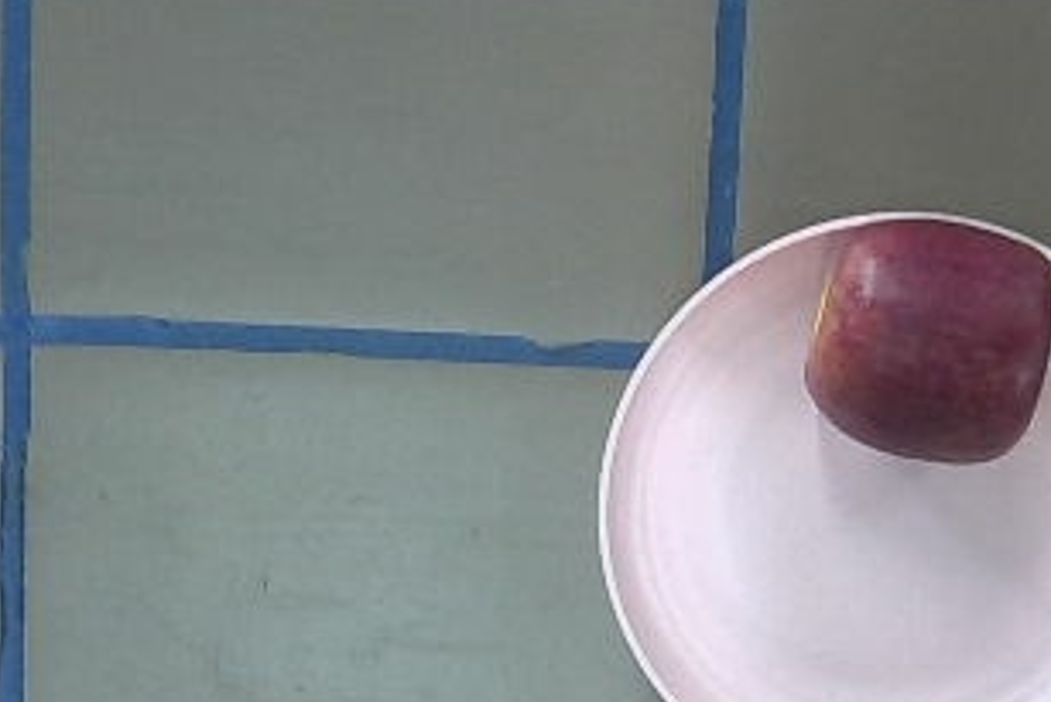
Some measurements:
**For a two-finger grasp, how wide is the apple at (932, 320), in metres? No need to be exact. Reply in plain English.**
A gripper closing on the apple at (932, 320) needs an opening of about 0.07 m.

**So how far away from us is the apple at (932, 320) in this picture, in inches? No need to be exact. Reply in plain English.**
The apple at (932, 320) appears at a camera distance of 18 in.

